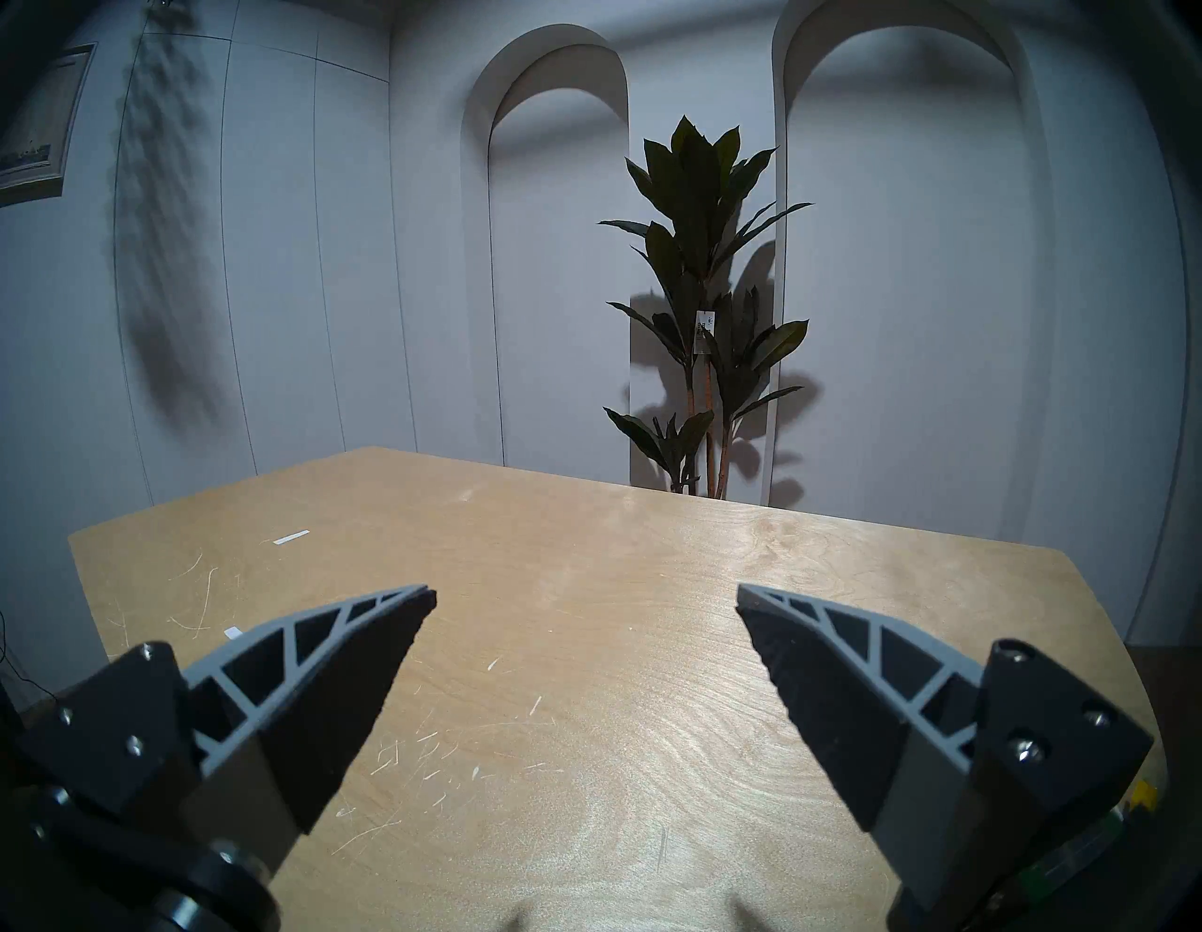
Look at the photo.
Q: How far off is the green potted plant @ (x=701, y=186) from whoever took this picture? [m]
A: approx. 1.124 m
